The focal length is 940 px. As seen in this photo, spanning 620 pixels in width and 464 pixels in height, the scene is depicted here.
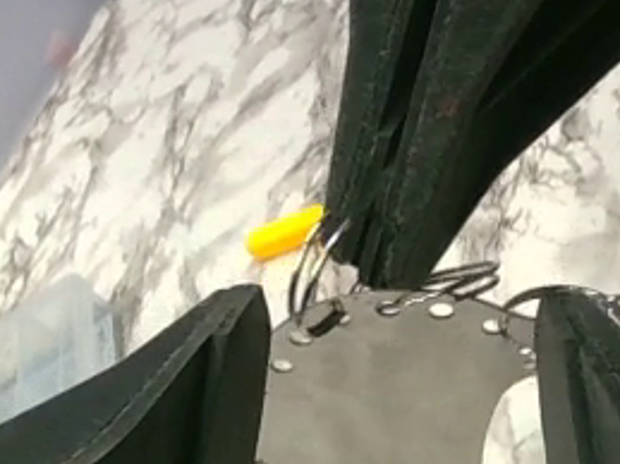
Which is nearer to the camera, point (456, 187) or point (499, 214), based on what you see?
point (456, 187)

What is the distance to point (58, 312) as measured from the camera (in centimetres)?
61.9

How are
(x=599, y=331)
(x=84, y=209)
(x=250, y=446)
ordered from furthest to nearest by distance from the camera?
(x=84, y=209)
(x=250, y=446)
(x=599, y=331)

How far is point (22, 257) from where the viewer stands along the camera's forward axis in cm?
76.7

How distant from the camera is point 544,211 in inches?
19.54

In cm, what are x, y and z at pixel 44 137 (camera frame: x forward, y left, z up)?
(87.5, 23.4, 8.5)

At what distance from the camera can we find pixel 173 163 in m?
0.73

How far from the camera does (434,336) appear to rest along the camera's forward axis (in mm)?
161

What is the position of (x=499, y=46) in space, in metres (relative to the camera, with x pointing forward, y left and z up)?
(0.128, -0.026, 0.026)

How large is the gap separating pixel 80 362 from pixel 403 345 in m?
0.44

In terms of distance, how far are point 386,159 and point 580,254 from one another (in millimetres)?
345

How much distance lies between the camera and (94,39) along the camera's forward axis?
3.124 feet

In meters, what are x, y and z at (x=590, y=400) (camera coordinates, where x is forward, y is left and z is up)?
(0.107, -0.033, -0.020)

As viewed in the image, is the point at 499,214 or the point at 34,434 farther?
the point at 499,214

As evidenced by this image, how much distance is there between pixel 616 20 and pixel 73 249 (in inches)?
24.43

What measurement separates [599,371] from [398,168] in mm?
52

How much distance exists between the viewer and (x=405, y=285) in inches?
6.24

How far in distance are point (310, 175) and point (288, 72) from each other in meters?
0.12

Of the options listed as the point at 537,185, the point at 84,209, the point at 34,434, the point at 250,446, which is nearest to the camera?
the point at 34,434

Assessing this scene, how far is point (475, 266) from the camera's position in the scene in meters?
0.50

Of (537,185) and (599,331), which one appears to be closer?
(599,331)

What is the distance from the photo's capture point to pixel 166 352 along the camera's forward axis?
117mm

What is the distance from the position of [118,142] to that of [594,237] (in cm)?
45.4
